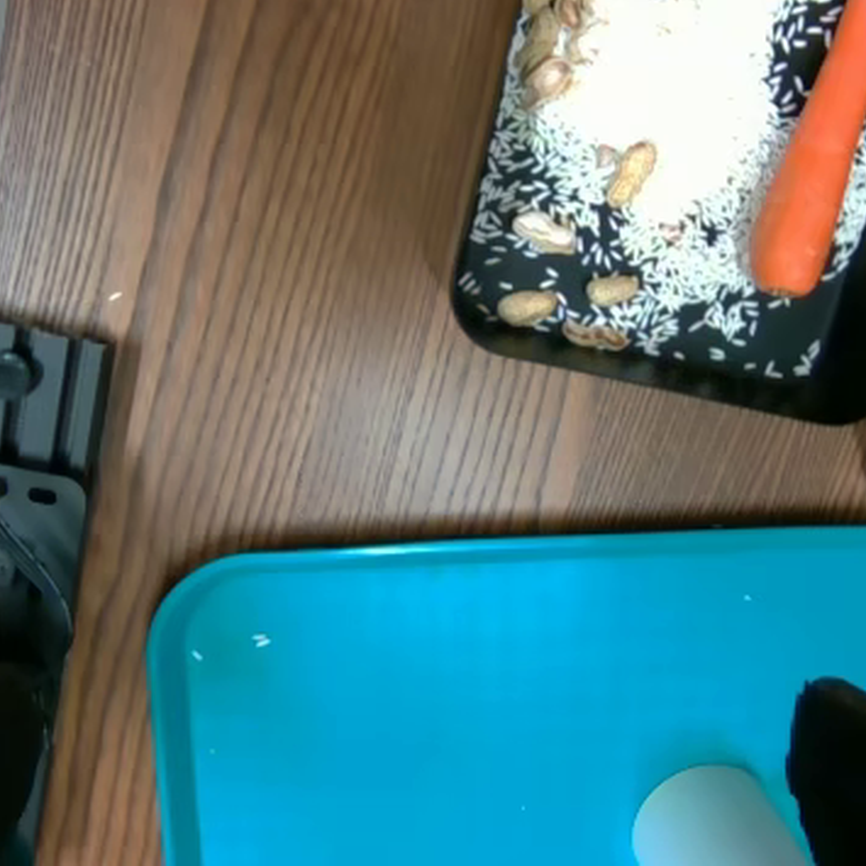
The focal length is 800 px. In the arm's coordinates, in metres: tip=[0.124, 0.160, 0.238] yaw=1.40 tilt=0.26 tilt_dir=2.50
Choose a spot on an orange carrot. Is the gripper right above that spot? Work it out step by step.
Orange carrot: at (796, 223)
Where the gripper would land: (346, 377)
Offset right in the image ≈ 0.176 m
Offset up in the image ≈ 0.065 m
Image right, in the arm's axes = (cos(yaw), sin(yaw)) = (cos(1.40), sin(1.40)) = (0.170, 0.985)
Image up, in the arm's axes = (-sin(yaw), cos(yaw)) = (-0.985, 0.170)
Move = offset right × image right + offset up × image up = 0.176 × (0.170, 0.985) + 0.065 × (-0.985, 0.170) = (-0.034, 0.184) m
Goal = tip + move = (0.124, 0.160) + (-0.034, 0.184) = (0.090, 0.344) m
Distance to move = √((-0.034)² + 0.184²) = 0.187 m
Lined up (within 0.02 m)? 0.187 ≥ 0.02, so no
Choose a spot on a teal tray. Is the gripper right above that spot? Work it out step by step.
Teal tray: at (433, 703)
Where the gripper would land: (346, 377)
Offset right in the image ≈ 0.039 m
Offset up in the image ≈ -0.157 m
Image right, in the arm's axes = (cos(yaw), sin(yaw)) = (cos(1.40), sin(1.40)) = (0.170, 0.985)
Image up, in the arm's axes = (-sin(yaw), cos(yaw)) = (-0.985, 0.170)
Move = offset right × image right + offset up × image up = 0.039 × (0.170, 0.985) + (-0.157) × (-0.985, 0.170) = (0.161, 0.012) m
Goal = tip + move = (0.124, 0.160) + (0.161, 0.012) = (0.285, 0.172) m
Distance to move = √(0.161² + 0.012²) = 0.161 m
Lined up (within 0.02 m)? 0.161 ≥ 0.02, so no
